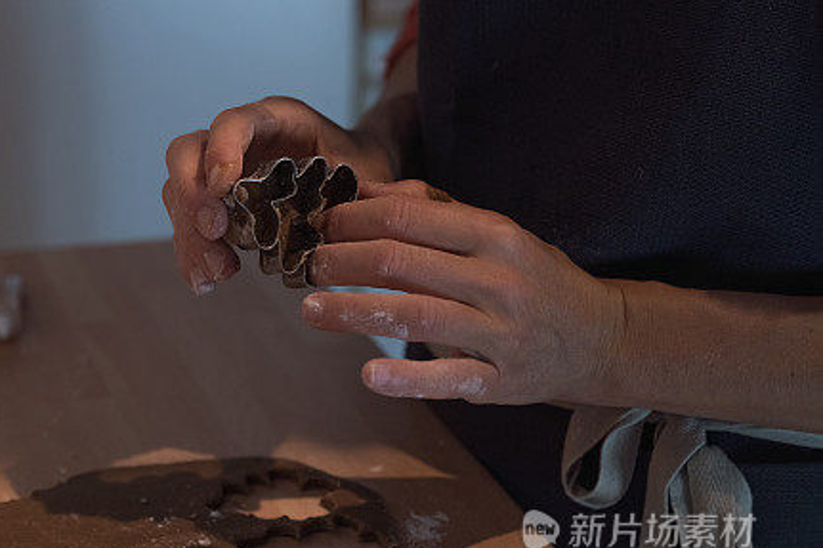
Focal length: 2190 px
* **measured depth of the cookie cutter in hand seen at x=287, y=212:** 97 cm
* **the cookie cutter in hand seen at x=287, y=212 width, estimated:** 6 cm
